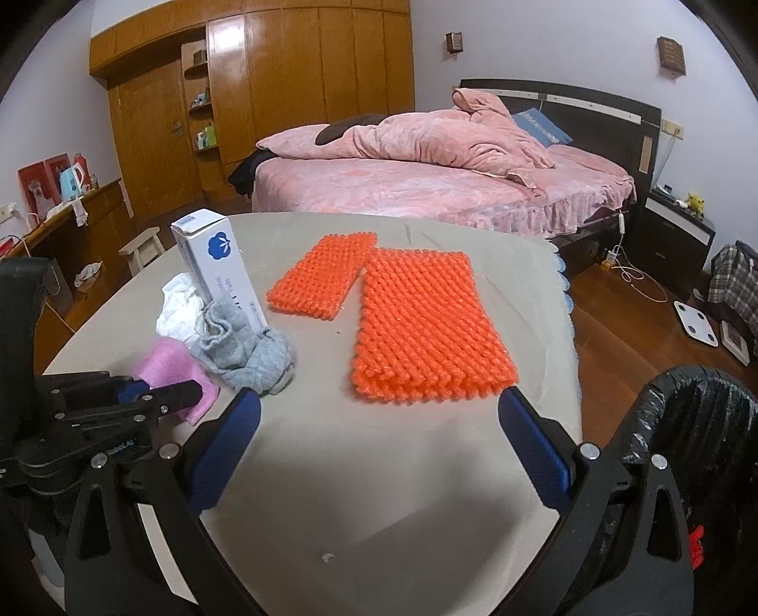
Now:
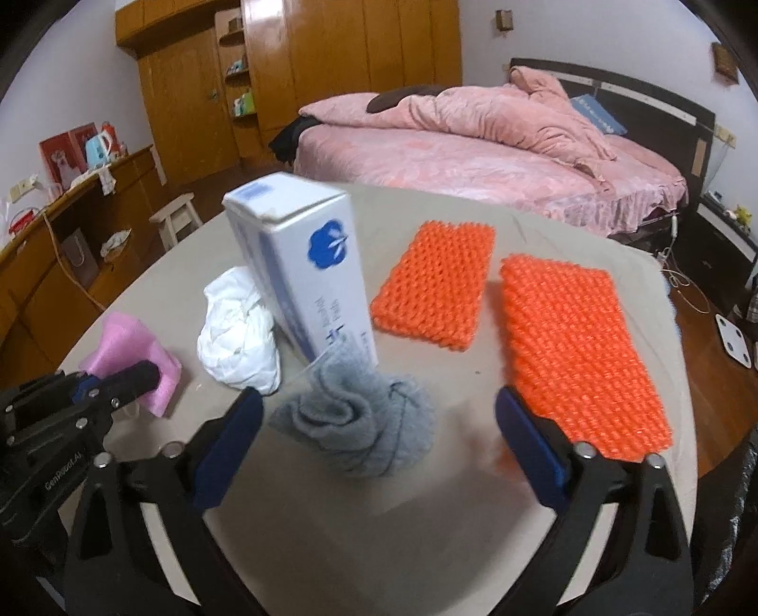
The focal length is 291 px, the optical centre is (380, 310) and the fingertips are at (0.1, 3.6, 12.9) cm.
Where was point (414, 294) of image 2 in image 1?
[298, 284]
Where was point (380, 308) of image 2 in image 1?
[273, 294]
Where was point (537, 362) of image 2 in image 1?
[375, 318]
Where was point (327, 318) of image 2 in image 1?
[224, 290]
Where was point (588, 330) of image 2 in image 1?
[433, 296]
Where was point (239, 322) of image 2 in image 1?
[182, 306]
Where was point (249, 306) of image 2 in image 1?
[189, 295]
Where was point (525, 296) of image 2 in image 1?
[377, 276]
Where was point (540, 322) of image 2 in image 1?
[387, 293]
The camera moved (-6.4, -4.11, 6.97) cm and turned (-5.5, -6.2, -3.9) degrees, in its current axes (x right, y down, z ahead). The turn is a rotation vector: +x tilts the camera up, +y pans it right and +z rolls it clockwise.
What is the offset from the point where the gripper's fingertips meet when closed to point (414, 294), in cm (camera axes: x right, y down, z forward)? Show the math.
Match in image 1: (298, 284)
Lens distortion: small
Corrected for the turn = (298, 284) rotated by (5.5, 6.2, 3.9) degrees = (333, 252)
Parallax in x = 333 - 414 = -81 px
Pixels from centre = 333 - 380 = -47 px
Depth = (focal length · move right - pixels from centre · move ahead) / parallax = (291 · (-6.4) - (-47) · 6.97) / (-81) = (-1862.4 - (-327.59)) / (-81) = -1534.81 / (-81) = 18.9 cm
Right of the camera = (x - centre x) · depth / focal length = (414 - 380) · 18.9 / 291 = 2.2 cm
Down from the camera = (y - centre y) · depth / focal length = (294 - 310) · 18.9 / 291 = -1.0 cm
From the fingertips = (right, down, depth) - fingertips = (2.2, -1.0, 18.9) - (0.1, 3.6, 12.9) = (2.1, -4.6, 6.0) cm
Would closing now pinch that exact spot? no
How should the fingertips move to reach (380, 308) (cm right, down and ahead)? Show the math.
Match in image 1: (273, 294)
Lens distortion: too large to triangulate
Estimated depth ≈ 17.7 cm
Right of the camera = (x - centre x) · depth / focal length = (380 - 380) · 17.7 / 291 = 0.0 cm
Down from the camera = (y - centre y) · depth / focal length = (308 - 310) · 17.7 / 291 = -0.1 cm
From the fingertips = (right, down, depth) - fingertips = (0.0, -0.1, 17.7) - (0.1, 3.6, 12.9) = (-0.1, -3.7, 4.8) cm
Would closing now pinch that exact spot? no
